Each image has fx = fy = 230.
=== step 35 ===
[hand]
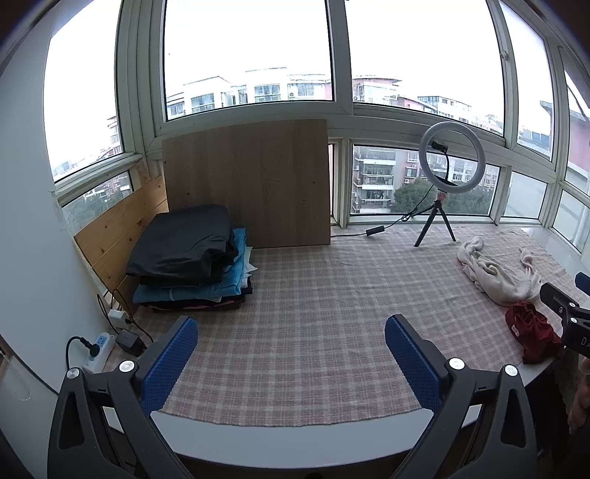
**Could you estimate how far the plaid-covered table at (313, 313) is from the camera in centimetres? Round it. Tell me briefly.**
51 centimeters.

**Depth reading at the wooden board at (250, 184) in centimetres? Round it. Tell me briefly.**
68 centimeters from the camera.

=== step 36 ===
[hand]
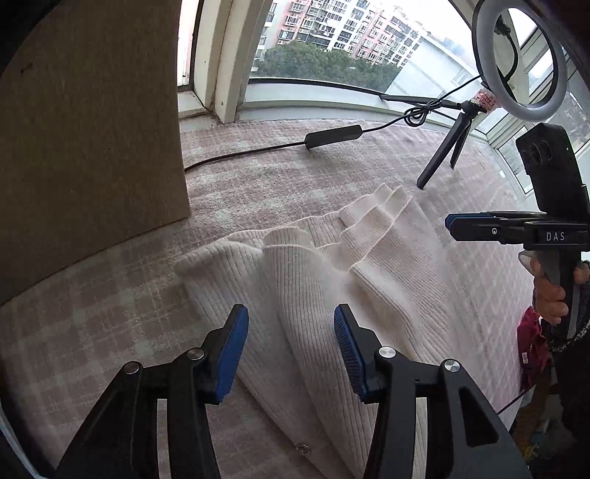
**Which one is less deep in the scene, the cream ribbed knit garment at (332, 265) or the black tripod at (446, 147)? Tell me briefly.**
Going with the cream ribbed knit garment.

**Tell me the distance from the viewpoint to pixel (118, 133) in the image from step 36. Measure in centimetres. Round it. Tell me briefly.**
9 centimeters.

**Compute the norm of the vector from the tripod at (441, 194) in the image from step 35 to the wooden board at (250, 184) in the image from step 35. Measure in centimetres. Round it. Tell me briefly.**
Best guess: 66 centimeters.

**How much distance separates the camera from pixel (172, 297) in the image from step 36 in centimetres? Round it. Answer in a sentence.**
That's 15 centimeters.

